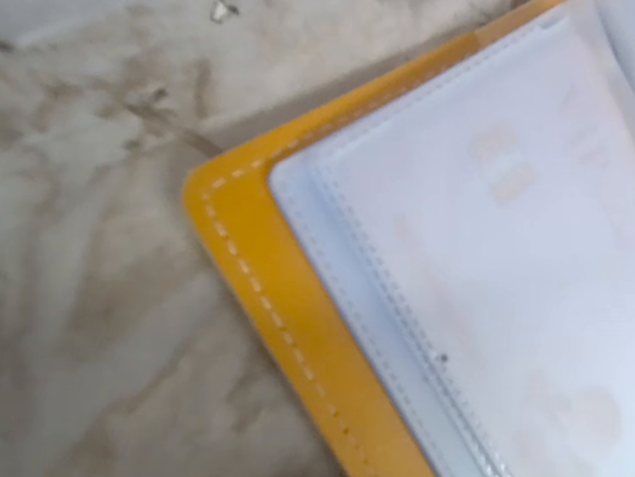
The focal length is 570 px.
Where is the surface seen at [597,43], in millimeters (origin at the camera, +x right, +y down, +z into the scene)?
(52, -34, 100)

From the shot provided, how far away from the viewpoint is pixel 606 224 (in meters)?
0.096

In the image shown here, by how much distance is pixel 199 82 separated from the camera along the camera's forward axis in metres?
0.099

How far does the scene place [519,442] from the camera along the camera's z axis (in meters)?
0.091

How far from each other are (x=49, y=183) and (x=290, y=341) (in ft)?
0.127

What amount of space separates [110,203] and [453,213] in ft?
0.166

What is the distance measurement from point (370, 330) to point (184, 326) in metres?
0.027

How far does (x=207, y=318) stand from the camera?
95 millimetres

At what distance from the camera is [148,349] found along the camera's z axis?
0.308 feet

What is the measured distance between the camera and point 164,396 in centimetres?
9.3

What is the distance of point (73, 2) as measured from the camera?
0.321 ft

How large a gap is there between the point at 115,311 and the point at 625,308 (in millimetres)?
84

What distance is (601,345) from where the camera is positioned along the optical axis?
94mm

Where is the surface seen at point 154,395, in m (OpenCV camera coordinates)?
(-0.022, 0.022, 0.093)

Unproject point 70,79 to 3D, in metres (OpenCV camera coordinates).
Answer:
(-0.033, -0.021, 0.097)

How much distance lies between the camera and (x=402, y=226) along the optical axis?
3.61 inches

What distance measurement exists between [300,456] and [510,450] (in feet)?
0.113
